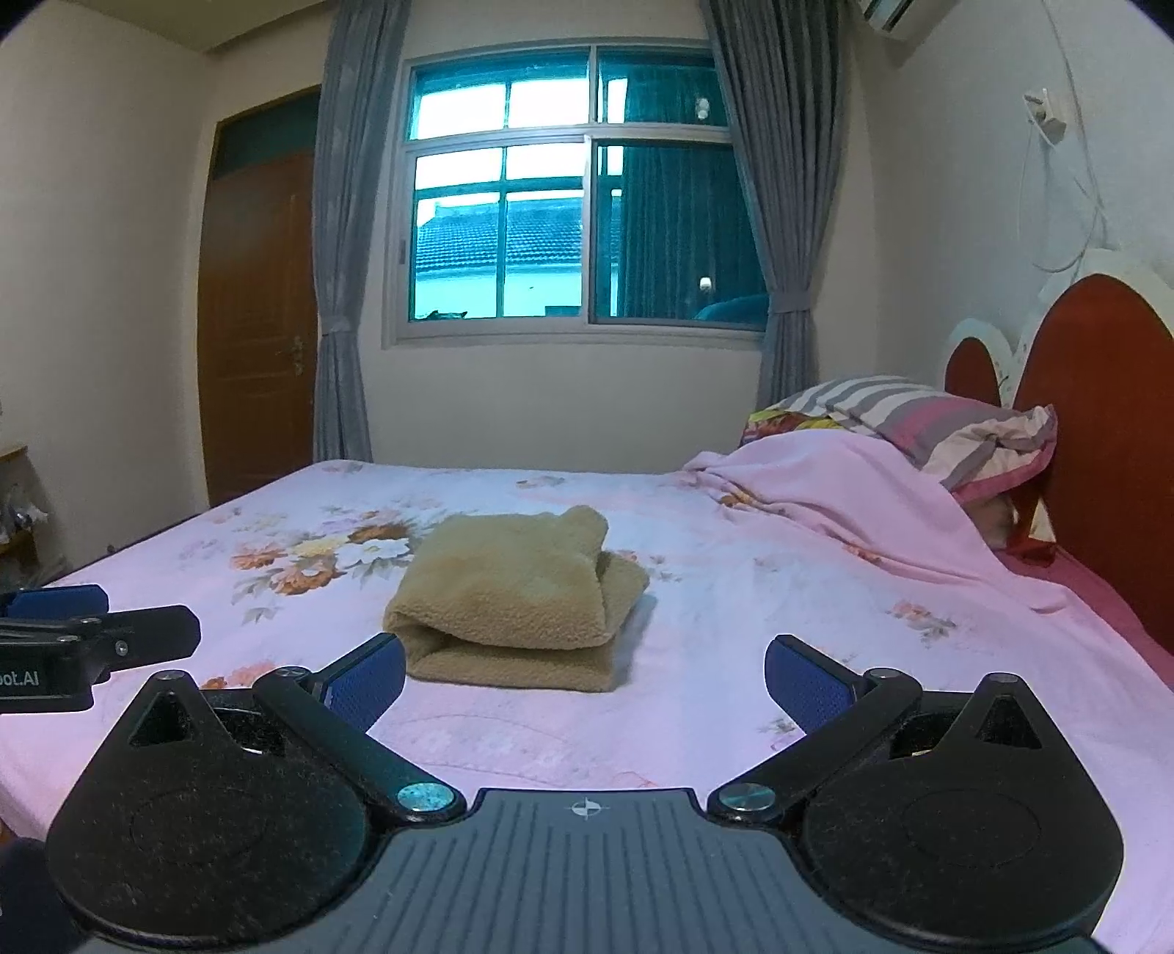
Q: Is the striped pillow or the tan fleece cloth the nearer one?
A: The tan fleece cloth.
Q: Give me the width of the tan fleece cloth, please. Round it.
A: 26 centimetres.
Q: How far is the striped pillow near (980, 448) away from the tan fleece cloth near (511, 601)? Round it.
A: 86 centimetres.
